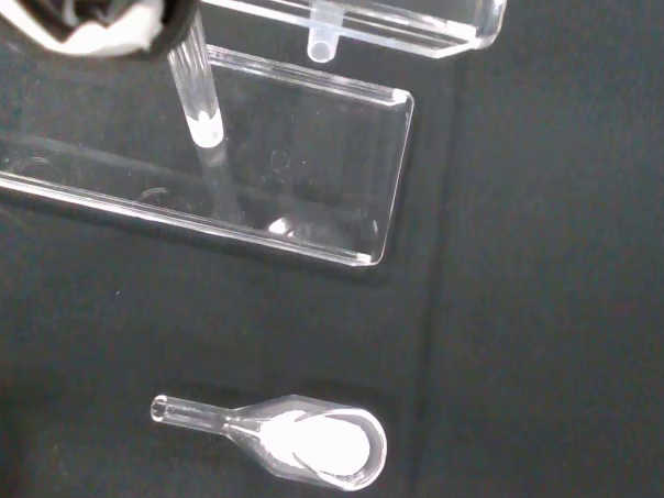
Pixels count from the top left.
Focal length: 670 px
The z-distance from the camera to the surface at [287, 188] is 339mm.
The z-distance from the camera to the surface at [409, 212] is 342mm.
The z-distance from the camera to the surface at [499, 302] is 333mm.
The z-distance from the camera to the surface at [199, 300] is 322mm.
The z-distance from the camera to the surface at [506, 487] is 311mm.
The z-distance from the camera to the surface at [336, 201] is 340mm.
